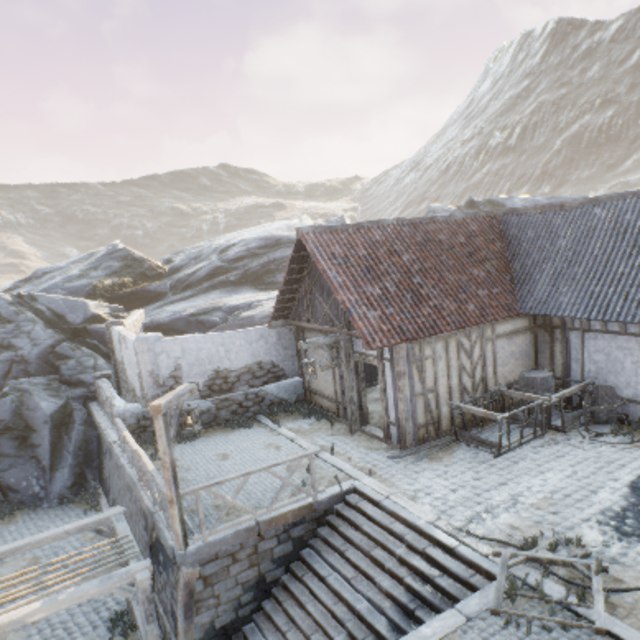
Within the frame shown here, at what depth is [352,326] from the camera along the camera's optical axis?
14.4m

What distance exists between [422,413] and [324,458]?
2.80m

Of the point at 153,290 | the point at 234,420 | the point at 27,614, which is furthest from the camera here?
the point at 153,290

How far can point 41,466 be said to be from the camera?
2118 centimetres

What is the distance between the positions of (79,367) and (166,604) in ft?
45.5

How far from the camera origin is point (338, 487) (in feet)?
39.7

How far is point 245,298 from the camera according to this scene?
2739cm

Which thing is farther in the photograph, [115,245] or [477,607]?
[115,245]

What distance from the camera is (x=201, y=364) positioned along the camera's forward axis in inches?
692

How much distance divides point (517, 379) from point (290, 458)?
7.55 m

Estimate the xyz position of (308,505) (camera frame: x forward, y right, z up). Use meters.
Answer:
(11.55, -0.23, -4.10)

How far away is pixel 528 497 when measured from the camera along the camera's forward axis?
34.8 feet

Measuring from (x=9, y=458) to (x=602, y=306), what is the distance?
21.8 metres

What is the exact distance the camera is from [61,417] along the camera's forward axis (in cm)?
2191

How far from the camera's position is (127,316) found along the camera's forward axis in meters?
26.6

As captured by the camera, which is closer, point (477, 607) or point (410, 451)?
point (477, 607)

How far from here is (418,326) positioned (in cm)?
1353

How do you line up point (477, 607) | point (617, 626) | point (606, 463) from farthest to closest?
point (606, 463), point (477, 607), point (617, 626)

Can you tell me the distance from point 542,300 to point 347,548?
8.75m

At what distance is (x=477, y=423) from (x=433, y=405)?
1807 millimetres

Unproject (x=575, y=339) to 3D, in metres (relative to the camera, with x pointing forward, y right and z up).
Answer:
(14.68, 7.32, -0.58)

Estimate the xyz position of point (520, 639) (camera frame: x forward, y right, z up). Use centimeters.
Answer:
(707, 279, -442)

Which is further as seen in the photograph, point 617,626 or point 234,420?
point 234,420
